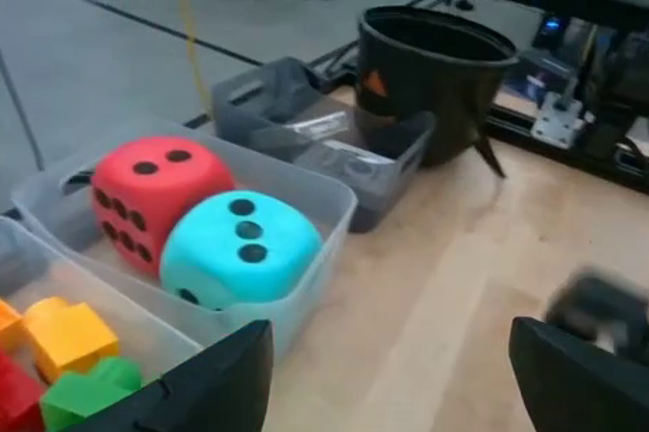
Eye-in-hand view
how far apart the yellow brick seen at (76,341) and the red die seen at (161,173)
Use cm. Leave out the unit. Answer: 12.7
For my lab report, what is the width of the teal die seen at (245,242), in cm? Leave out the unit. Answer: 8.3
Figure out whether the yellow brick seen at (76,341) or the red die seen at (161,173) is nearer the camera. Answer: yellow brick
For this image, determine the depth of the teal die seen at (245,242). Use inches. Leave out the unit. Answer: 10.9
